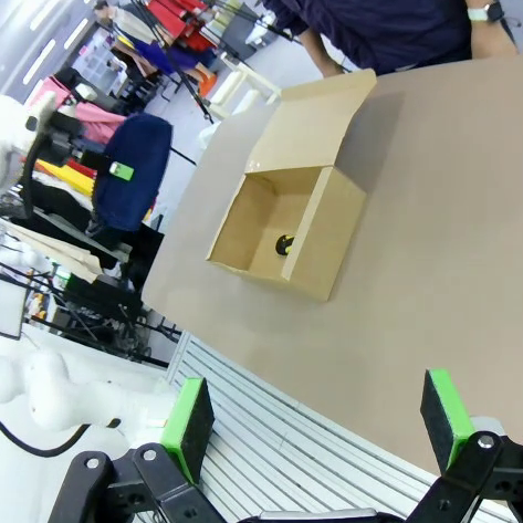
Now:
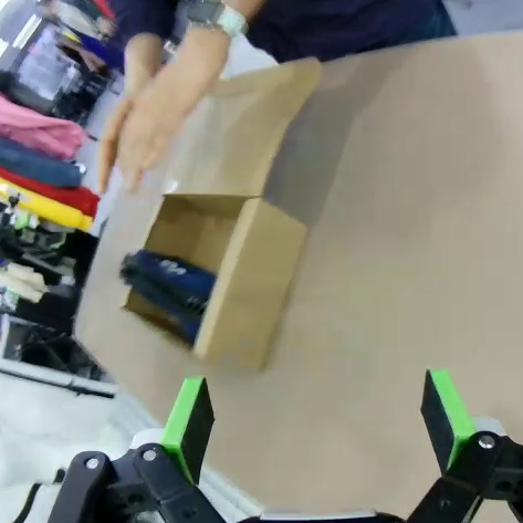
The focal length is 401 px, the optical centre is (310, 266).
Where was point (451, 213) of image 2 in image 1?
[468, 184]
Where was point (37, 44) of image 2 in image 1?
[88, 47]
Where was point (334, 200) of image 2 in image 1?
[384, 177]
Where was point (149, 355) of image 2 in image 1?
[221, 304]
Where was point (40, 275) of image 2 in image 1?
[96, 258]
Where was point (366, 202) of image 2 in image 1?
[408, 178]
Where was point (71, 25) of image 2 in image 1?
[126, 31]
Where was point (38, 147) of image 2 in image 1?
[100, 139]
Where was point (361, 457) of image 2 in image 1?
[398, 357]
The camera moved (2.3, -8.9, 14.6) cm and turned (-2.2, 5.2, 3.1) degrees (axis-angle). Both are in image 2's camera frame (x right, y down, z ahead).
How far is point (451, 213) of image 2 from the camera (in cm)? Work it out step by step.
In image 1: (468, 184)
Lens distortion: too large to triangulate
Depth by eye ≈ 36.3 cm
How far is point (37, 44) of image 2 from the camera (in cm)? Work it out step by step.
In image 1: (88, 47)
Lens distortion: too large to triangulate
Depth by eye ≈ 508.6 cm
